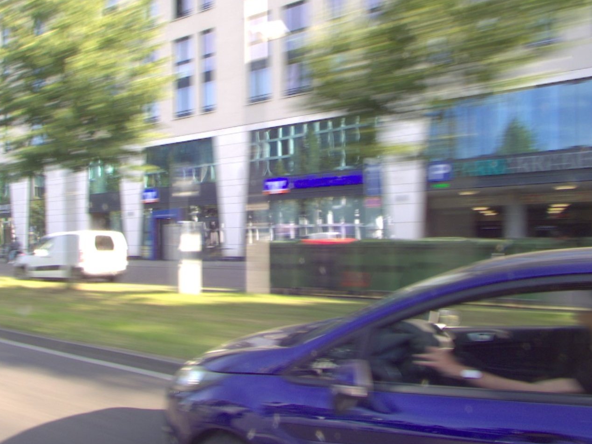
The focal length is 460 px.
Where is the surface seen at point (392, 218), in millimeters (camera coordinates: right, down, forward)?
(4358, -129, 21457)

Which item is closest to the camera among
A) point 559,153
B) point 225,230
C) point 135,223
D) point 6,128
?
point 6,128

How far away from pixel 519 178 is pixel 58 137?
17.2 meters

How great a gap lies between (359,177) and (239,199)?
22.5ft

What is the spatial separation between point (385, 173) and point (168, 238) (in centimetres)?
1382

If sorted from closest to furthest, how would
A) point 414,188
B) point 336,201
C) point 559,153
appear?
1. point 559,153
2. point 414,188
3. point 336,201

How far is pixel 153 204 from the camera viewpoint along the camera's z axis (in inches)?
1110

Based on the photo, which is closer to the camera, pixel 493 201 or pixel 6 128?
pixel 6 128

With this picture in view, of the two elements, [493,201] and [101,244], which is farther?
[493,201]

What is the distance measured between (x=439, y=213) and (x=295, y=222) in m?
11.3

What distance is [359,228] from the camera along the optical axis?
22.3 metres

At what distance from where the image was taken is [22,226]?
3419 cm

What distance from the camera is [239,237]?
25168 mm

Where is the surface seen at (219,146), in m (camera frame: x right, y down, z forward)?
(-4.37, -4.07, 25.84)

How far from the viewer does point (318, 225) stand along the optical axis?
925 inches

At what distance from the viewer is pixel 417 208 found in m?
21.0

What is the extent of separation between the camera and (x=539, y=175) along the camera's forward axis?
1913 cm

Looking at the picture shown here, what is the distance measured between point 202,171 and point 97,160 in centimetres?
1584

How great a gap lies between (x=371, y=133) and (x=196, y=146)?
20.2m

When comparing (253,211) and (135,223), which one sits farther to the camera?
(135,223)

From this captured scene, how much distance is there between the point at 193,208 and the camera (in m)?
26.7

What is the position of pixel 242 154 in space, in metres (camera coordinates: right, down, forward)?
(-3.00, -3.56, 25.17)

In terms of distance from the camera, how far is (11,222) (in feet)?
111
